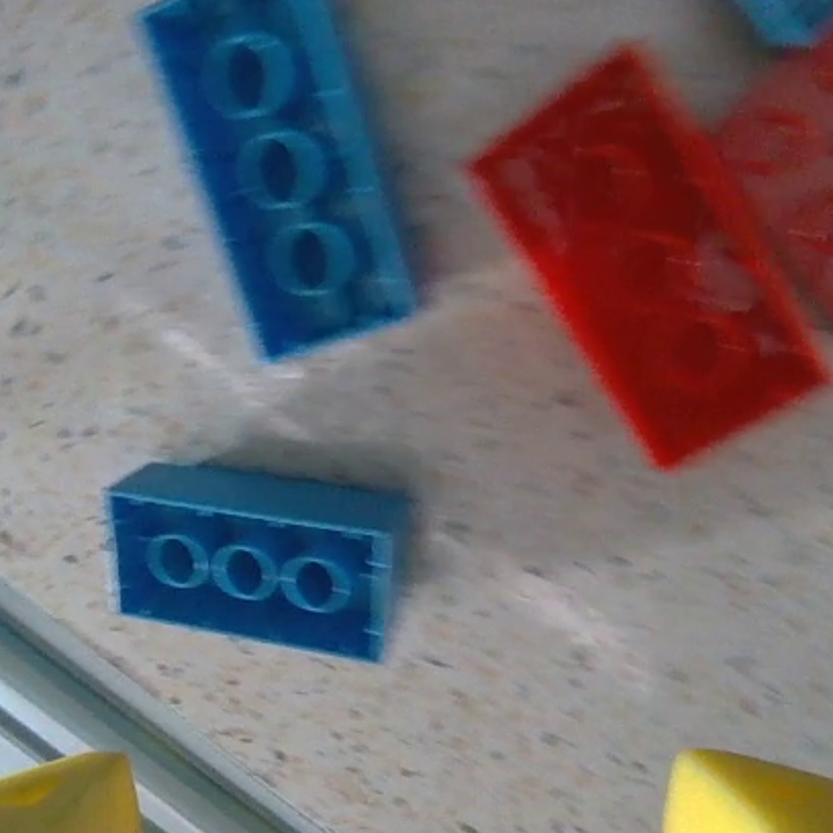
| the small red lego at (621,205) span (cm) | 6.2 |
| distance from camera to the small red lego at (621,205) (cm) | 12.9 |
